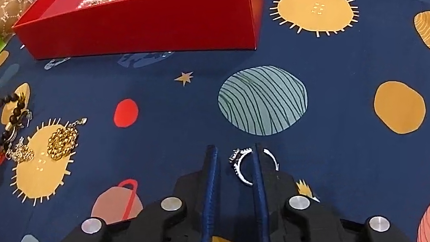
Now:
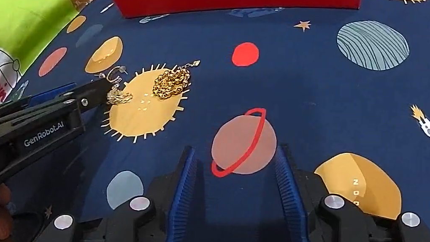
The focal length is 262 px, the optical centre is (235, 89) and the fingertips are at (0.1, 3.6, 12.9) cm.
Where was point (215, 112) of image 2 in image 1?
[95, 180]
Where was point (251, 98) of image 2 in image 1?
[126, 166]
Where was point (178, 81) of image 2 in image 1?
[67, 141]
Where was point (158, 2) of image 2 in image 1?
[62, 44]
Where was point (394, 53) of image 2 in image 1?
[286, 110]
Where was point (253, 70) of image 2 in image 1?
[131, 133]
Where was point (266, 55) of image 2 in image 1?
[145, 115]
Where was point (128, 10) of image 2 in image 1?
[37, 52]
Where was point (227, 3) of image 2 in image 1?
[123, 46]
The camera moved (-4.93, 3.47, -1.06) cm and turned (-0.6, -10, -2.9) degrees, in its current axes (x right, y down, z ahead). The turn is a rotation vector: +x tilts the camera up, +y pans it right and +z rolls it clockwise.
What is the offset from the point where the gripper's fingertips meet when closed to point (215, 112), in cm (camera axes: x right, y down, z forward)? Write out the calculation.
Same point in image 1: (95, 180)
Lens distortion: too large to triangulate
Depth ≈ 15.5 cm
Right of the camera = (x − centre x) × depth ÷ focal length = (215 − 235) × 15.5 ÷ 262 = -1.2 cm
Down from the camera = (y − centre y) × depth ÷ focal length = (112 − 89) × 15.5 ÷ 262 = 1.4 cm
From the fingertips = (right, down, depth) − fingertips = (-1.2, 1.4, 15.5) − (0.1, 3.6, 12.9) = (-1.3, -2.2, 2.6) cm
Would closing now pinch that exact spot? no
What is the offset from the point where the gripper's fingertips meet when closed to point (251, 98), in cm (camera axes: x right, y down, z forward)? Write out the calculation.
Same point in image 1: (126, 166)
Lens distortion: too large to triangulate
Depth ≈ 15.5 cm
Right of the camera = (x − centre x) × depth ÷ focal length = (251 − 235) × 15.5 ÷ 262 = 0.9 cm
Down from the camera = (y − centre y) × depth ÷ focal length = (98 − 89) × 15.5 ÷ 262 = 0.5 cm
From the fingertips = (right, down, depth) − fingertips = (0.9, 0.5, 15.5) − (0.1, 3.6, 12.9) = (0.8, -3.1, 2.6) cm
Would closing now pinch that exact spot? no
